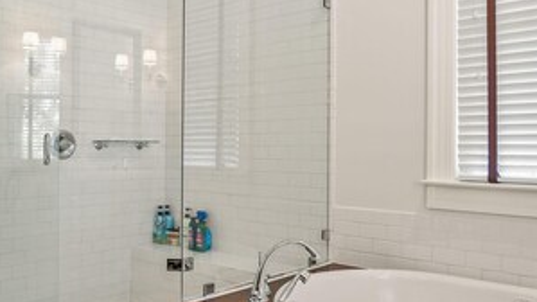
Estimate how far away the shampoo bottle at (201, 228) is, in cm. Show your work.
Edges: (202, 209), (202, 252)
True size ≈ 19.8 cm
Size in pixels = 252 - 209 = 43 px
Focal length ≈ 560 px
Depth = focal length × true size / size in pixels = 560 × 19.8 / 43 = 257.9 cm
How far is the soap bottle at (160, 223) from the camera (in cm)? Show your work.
Edges: (163, 204), (159, 243)
True size ≈ 19.1 cm
Size in pixels = √((163 - 159)² + (243 - 204)²) = 39 px
Depth = focal length × true size / size in pixels = 560 × 19.1 / 39 = 274.3 cm
